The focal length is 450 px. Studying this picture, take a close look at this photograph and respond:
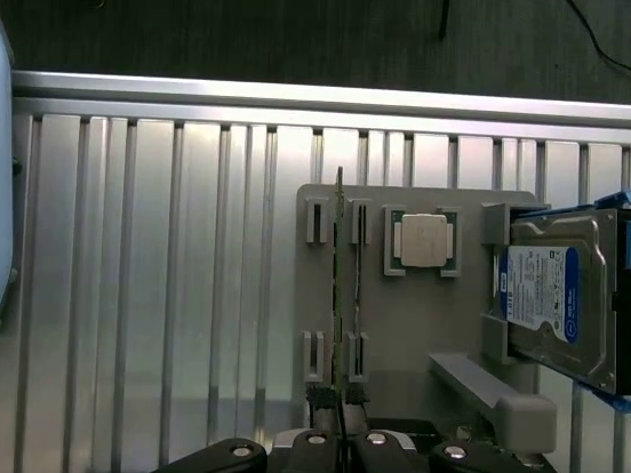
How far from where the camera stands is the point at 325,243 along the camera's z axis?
381 mm

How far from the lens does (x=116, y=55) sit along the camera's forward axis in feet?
3.916

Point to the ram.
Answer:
(338, 264)

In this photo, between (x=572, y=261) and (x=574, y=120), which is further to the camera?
(x=574, y=120)

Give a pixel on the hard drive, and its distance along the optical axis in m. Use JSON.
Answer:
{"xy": [556, 298], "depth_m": 0.292}

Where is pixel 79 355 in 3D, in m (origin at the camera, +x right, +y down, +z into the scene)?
(-0.197, 0.100, 0.374)

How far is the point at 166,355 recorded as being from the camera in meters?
0.377

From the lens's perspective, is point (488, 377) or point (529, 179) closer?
point (488, 377)

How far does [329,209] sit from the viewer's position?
37.9 centimetres

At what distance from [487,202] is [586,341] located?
158 millimetres

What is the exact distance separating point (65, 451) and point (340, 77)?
109.9 cm

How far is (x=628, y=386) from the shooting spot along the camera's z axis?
0.240 metres

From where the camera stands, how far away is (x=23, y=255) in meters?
0.371

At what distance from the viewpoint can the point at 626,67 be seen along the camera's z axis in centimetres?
131.1

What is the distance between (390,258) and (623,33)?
1.410 m

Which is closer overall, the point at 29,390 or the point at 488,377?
the point at 488,377

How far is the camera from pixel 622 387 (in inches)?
9.45

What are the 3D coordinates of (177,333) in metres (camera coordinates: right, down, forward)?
(-0.115, 0.081, 0.377)

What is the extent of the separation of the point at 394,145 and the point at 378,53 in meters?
0.964

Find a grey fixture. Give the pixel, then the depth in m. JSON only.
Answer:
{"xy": [407, 344], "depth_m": 0.382}

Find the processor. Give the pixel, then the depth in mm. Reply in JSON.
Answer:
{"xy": [424, 241], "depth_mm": 372}
